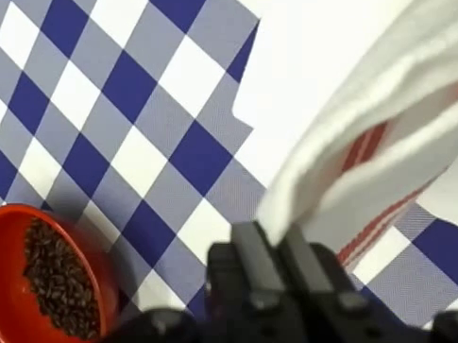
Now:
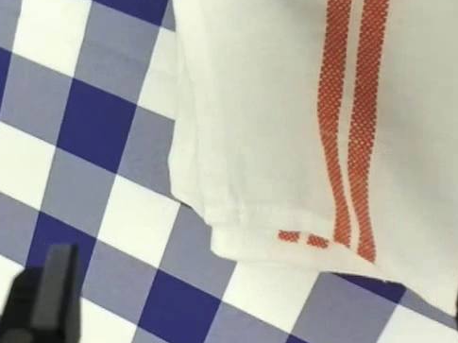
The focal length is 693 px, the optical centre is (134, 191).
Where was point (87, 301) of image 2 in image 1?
[136, 130]
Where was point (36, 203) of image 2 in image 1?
[122, 42]
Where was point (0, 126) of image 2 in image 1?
out of view
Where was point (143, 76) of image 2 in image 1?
out of view
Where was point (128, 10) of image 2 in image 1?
out of view
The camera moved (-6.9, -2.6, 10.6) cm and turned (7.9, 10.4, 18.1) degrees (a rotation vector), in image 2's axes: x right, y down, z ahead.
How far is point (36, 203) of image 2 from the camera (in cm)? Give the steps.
Match in image 1: (122, 42)
Lens distortion: small
With the camera's turn undone = (122, 42) rotated by (-7.9, -10.4, -18.1) degrees = (-34, 167)
Shift in x = -34 - 36 = -70 px
Pixels from centre = -34 - 134 = -168 px
Depth = (focal length * move right - pixels from centre * move ahead) / shift = (693 * (-6.9) - (-168) * 10.6) / (-70) = (-4781.7 - (-1780.8)) / (-70) = -3000.9 / (-70) = 42.9 cm
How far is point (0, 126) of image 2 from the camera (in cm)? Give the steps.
Match in image 1: out of view, so can't triangulate
Estimated depth ~ 42.5 cm
